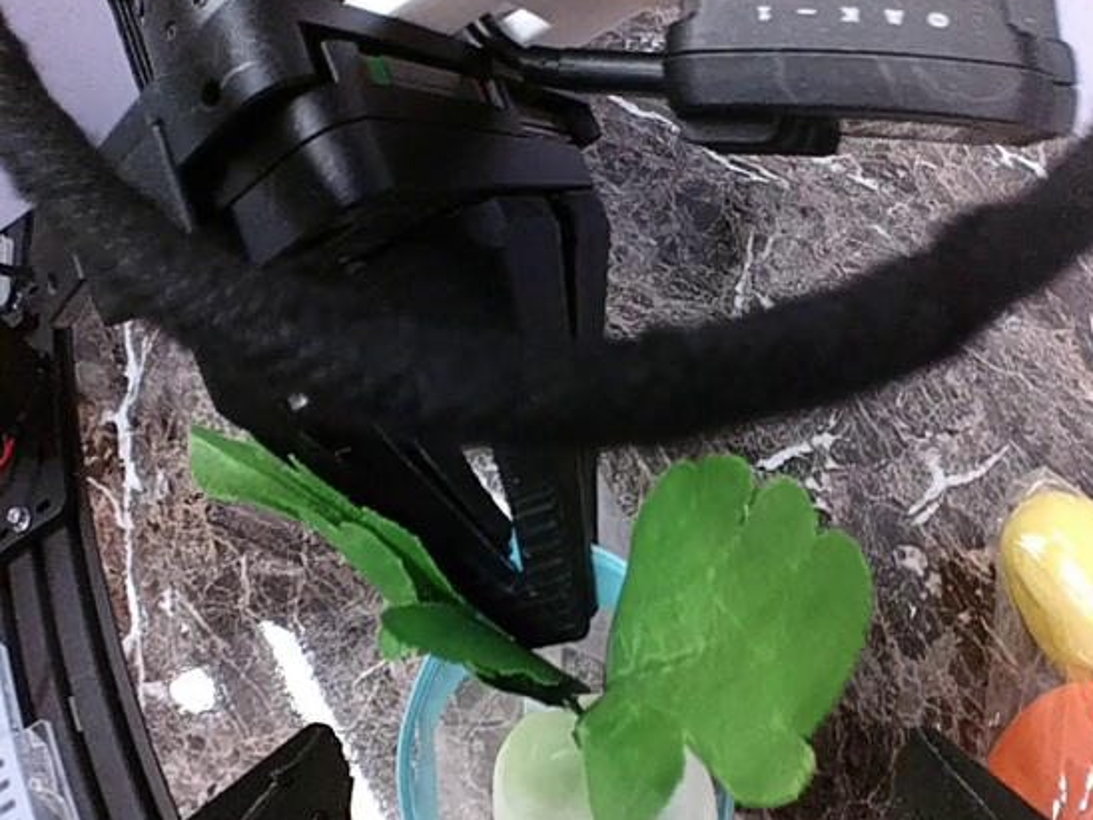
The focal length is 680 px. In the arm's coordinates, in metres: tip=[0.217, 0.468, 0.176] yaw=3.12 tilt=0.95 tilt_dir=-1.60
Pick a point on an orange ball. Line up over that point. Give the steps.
Orange ball: at (1088, 763)
Going straight down, the gripper lands at: (616, 773)
Gap right in the image: about 0.154 m
Gap up in the image: about -0.015 m
Image right, in the arm's axes = (cos(yaw), sin(yaw)) = (cos(3.12), sin(3.12)) = (-1.000, 0.022)
Image up, in the arm's axes = (-sin(yaw), cos(yaw)) = (-0.022, -1.000)
Move = gap right * image right + gap up * image up = 0.154 * (-1.000, 0.022) + (-0.015) * (-0.022, -1.000) = (-0.154, 0.018) m
Goal = tip + move = (0.217, 0.468) + (-0.154, 0.018) = (0.063, 0.486) m
Length of the move = sqrt((-0.154)^2 + 0.018^2) = 0.155 m
Lined up to begin with (within 0.02 m)? 0.155 >= 0.02, so no
